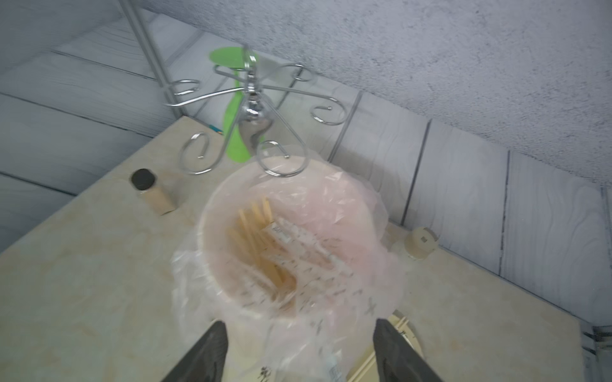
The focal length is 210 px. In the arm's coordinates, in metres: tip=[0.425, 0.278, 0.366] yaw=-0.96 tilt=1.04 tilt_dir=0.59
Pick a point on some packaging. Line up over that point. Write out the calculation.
Packaging: at (298, 242)
Spot straight below the gripper: (296, 338)
Offset right in the picture ≈ 0.001 m
Offset up in the picture ≈ 0.108 m
Picture right, in the arm's axes = (cos(yaw), sin(yaw)) = (cos(-0.96), sin(-0.96)) = (0.574, -0.819)
Picture up, in the arm's axes = (-sin(yaw), cos(yaw)) = (0.819, 0.574)
Move = offset right × picture right + offset up × picture up = 0.001 × (0.574, -0.819) + 0.108 × (0.819, 0.574) = (0.089, 0.061) m
Goal = tip + move = (0.425, 0.278) + (0.089, 0.061) = (0.514, 0.339) m
Length of the move = √(0.089² + 0.061²) = 0.108 m
Lined up already (within 0.02 m)? 0.108 ≥ 0.02, so no
